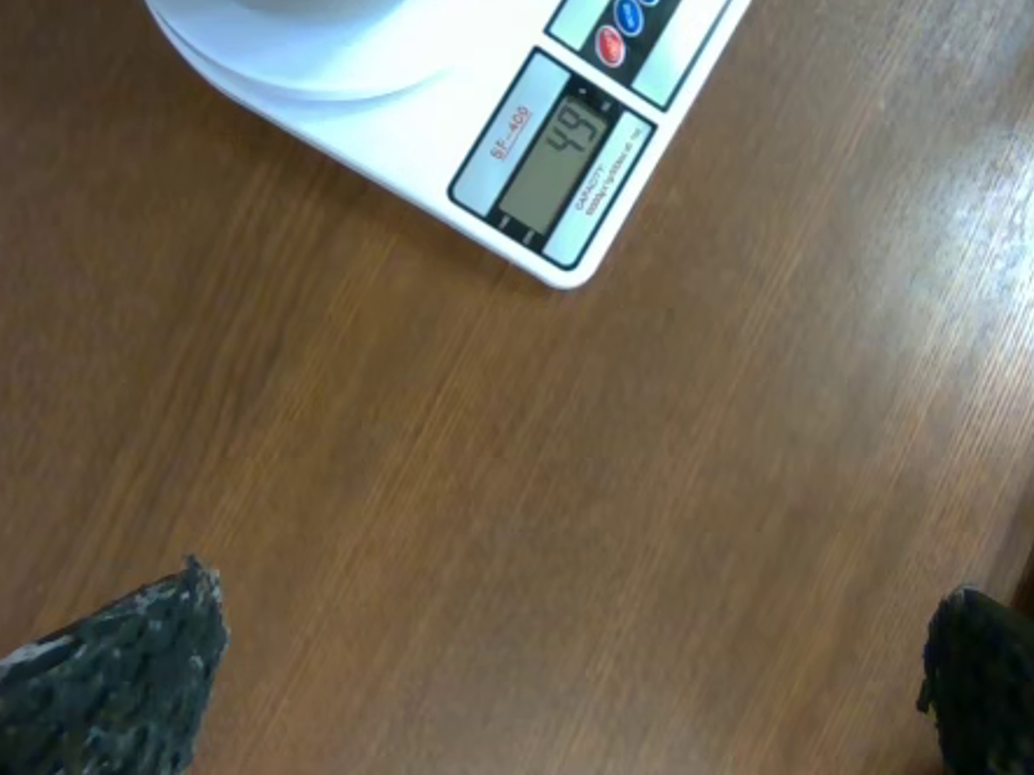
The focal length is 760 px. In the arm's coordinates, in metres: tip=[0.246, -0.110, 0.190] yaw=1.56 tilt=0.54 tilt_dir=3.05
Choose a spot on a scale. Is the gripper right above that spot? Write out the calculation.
Scale: pixel (495, 85)
Spot straight below the gripper: (557, 485)
Gap right in the picture ≈ -0.026 m
Gap up in the picture ≈ 0.150 m
Picture right, in the arm's axes = (cos(yaw), sin(yaw)) = (cos(1.56), sin(1.56)) = (0.011, 1.000)
Picture up, in the arm's axes = (-sin(yaw), cos(yaw)) = (-1.000, 0.011)
Move = gap right × picture right + gap up × picture up = -0.026 × (0.011, 1.000) + 0.150 × (-1.000, 0.011) = (-0.150, -0.024) m
Goal = tip + move = (0.246, -0.110) + (-0.150, -0.024) = (0.096, -0.134) m
Distance to move = √((-0.150)² + (-0.024)²) = 0.152 m
Lined up (within 0.02 m)? 0.152 ≥ 0.02, so no
